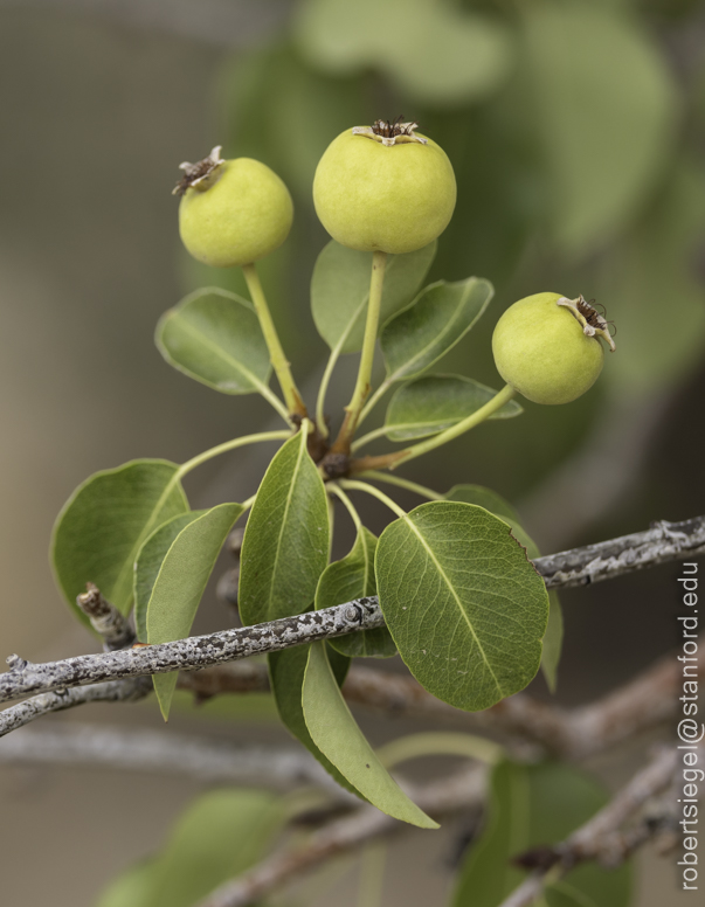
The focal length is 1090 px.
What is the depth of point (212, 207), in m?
0.156
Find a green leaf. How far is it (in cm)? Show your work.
Location: (185, 586)
Endpoints: (164, 719), (220, 504)
Apparent size = √((220 - 164)² + (719 - 504)²) = 222 px
Physical size ≈ 3.0 cm
Distance from the camera = focal length · physical size / apparent size = 1090 · 3.0 / 222 = 14.7 cm
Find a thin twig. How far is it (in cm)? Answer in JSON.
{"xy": [105, 620], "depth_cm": 15.4}
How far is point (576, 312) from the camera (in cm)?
14.3
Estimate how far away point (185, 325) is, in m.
0.184
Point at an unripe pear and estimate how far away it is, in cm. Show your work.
Location: (384, 188)
Endpoints: (313, 182), (455, 194)
Apparent size = √((455 - 313)² + (194 - 182)²) = 143 px
Physical size ≈ 1.9 cm
Distance from the camera = focal length · physical size / apparent size = 1090 · 1.9 / 143 = 14.5 cm
